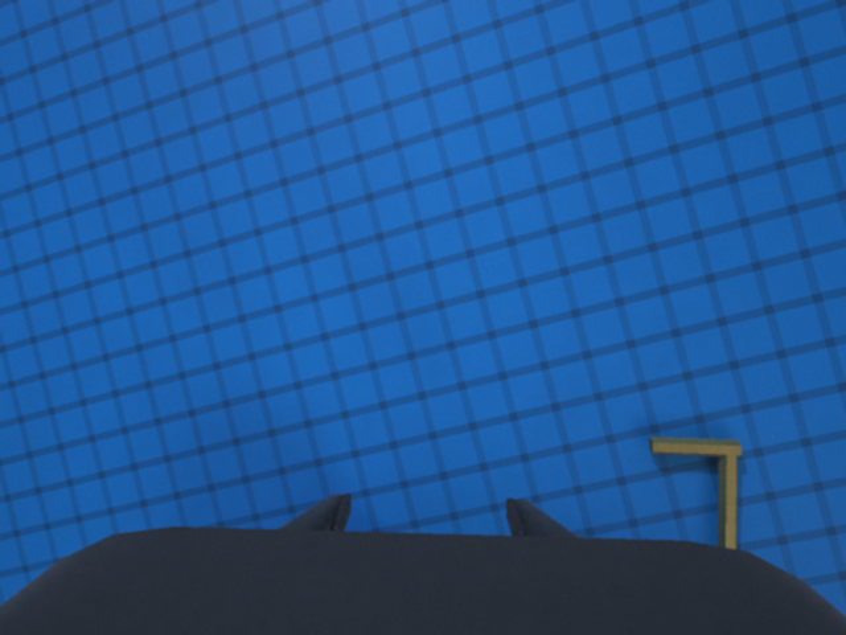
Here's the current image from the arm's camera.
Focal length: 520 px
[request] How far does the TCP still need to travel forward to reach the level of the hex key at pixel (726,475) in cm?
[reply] 1.3cm.
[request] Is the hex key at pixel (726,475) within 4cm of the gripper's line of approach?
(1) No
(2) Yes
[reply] (1)
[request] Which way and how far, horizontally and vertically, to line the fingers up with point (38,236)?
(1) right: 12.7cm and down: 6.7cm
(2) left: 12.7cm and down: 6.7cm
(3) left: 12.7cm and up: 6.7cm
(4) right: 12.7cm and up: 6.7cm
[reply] (3)
